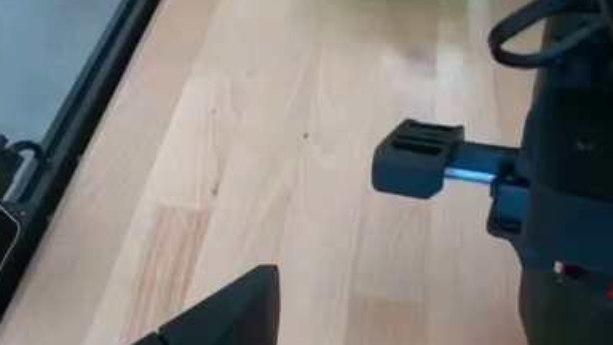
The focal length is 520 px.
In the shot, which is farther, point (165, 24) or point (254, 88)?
point (165, 24)

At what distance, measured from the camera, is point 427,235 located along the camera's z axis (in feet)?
1.07

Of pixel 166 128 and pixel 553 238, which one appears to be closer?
pixel 553 238

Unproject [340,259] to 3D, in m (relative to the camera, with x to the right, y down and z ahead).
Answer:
(0.022, 0.054, 0.317)

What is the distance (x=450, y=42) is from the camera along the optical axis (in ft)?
1.42

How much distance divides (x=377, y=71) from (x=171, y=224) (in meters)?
0.20

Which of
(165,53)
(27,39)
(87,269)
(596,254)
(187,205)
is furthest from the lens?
(27,39)

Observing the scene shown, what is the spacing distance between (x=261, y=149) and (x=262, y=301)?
281 millimetres

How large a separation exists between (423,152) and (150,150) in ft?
0.69

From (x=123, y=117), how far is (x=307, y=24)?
6.53 inches

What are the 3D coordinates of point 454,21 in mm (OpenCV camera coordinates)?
(129, -131, 447)

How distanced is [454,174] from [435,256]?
109 millimetres

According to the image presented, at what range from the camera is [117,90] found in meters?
0.40

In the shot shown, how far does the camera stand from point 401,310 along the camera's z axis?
297 millimetres

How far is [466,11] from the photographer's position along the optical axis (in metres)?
0.46

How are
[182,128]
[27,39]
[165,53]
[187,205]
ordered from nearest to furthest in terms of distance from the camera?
[187,205] → [182,128] → [165,53] → [27,39]

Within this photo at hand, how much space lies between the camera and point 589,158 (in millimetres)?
150

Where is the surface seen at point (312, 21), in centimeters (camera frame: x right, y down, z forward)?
(0.6, -12.6, 44.5)

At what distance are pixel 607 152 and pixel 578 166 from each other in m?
0.01

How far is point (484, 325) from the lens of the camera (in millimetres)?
291

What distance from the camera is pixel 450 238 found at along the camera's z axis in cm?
32.4

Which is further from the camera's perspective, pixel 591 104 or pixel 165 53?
pixel 165 53

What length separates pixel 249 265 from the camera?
315 millimetres
